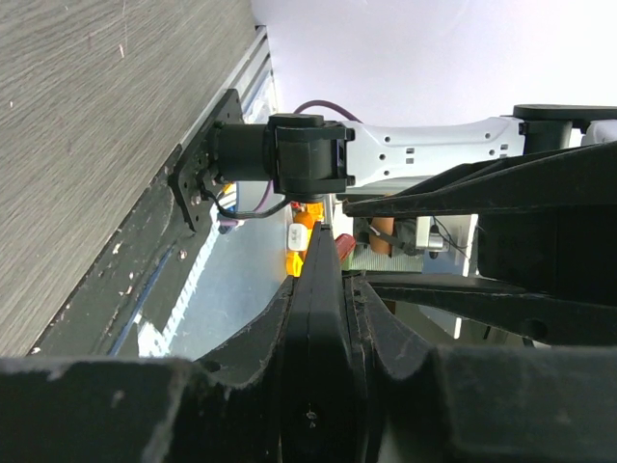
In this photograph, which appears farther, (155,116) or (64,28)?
(155,116)

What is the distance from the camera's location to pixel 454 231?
97.6 cm

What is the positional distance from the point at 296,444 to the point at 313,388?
0.011m

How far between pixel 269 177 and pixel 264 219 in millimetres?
249

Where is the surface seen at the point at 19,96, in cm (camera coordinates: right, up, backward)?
(-15.0, 7.0, -22.6)

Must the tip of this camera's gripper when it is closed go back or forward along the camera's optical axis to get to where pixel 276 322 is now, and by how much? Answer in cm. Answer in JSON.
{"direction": "back", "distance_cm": 5.2}

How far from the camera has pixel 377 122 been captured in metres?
0.748

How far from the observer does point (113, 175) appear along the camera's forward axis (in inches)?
11.99

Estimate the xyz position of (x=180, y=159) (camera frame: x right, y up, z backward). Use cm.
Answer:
(-11.9, 6.7, -39.9)

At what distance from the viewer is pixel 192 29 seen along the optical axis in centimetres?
42.2

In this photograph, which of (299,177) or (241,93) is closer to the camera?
(299,177)

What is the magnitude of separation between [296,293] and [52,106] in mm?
223

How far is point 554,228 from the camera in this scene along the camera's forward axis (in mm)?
169

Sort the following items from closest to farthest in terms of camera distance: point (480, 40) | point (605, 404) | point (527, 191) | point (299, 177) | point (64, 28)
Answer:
point (605, 404), point (527, 191), point (64, 28), point (299, 177), point (480, 40)

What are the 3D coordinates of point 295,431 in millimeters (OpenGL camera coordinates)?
(-2, -36, -74)

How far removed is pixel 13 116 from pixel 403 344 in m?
0.235

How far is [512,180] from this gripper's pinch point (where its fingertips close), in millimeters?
82

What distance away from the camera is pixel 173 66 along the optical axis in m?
0.386

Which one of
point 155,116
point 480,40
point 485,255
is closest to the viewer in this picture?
point 485,255

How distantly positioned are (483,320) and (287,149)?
29.7 centimetres

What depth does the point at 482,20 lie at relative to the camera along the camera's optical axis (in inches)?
23.94

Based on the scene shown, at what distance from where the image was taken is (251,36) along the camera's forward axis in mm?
608

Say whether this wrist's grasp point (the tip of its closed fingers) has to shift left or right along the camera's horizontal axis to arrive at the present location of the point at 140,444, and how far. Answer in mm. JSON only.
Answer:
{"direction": "left", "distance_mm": 19}

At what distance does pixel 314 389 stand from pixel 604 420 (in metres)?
0.052

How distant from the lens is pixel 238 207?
1.832 feet

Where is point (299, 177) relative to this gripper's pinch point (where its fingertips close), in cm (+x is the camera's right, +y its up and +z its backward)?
(-1.6, 7.4, -27.6)

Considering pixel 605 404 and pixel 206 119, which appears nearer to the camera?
pixel 605 404
